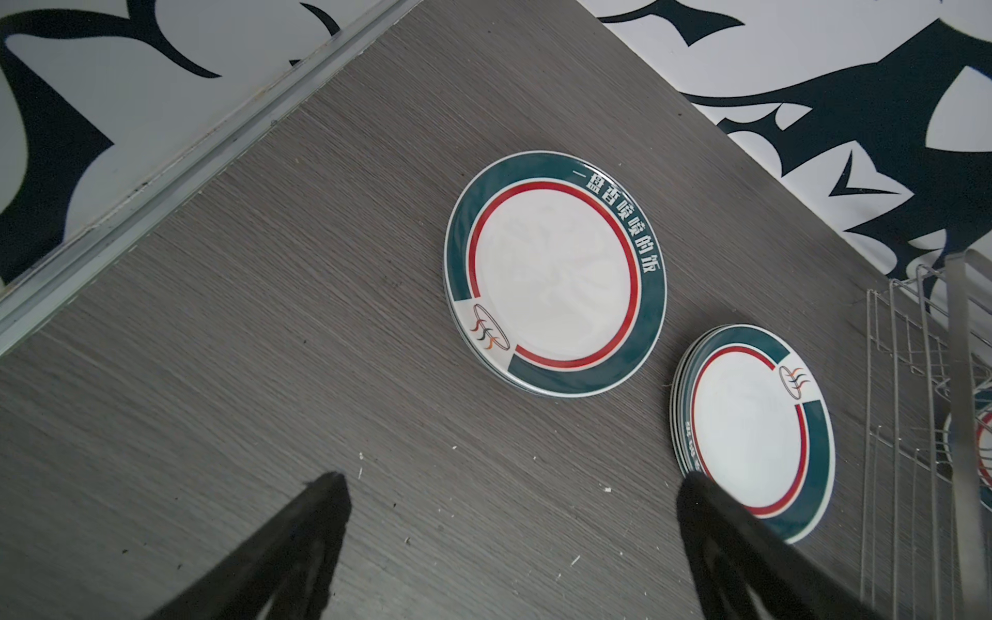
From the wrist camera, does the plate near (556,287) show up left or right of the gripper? Right, judging by the image.
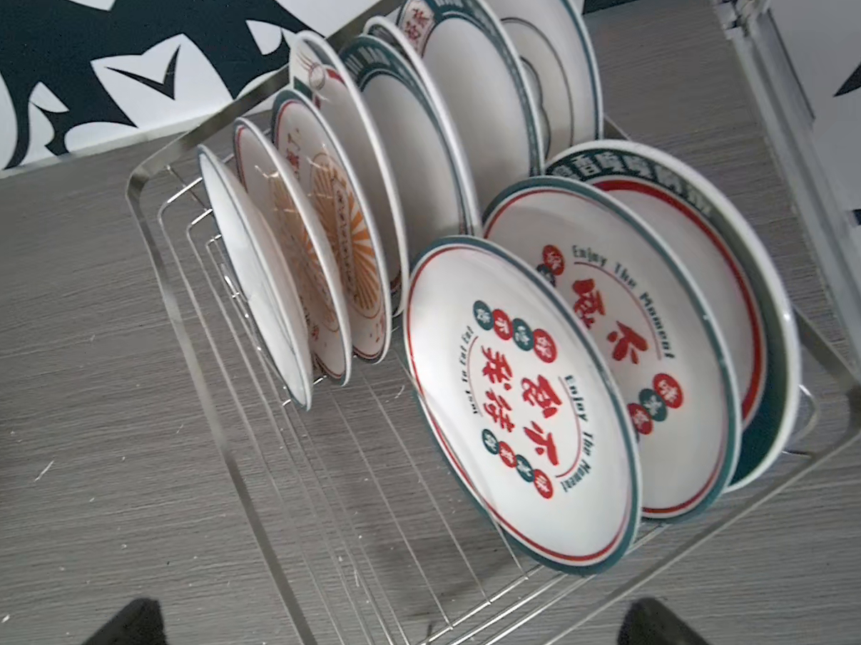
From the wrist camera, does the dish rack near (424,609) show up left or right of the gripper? Right, judging by the image.
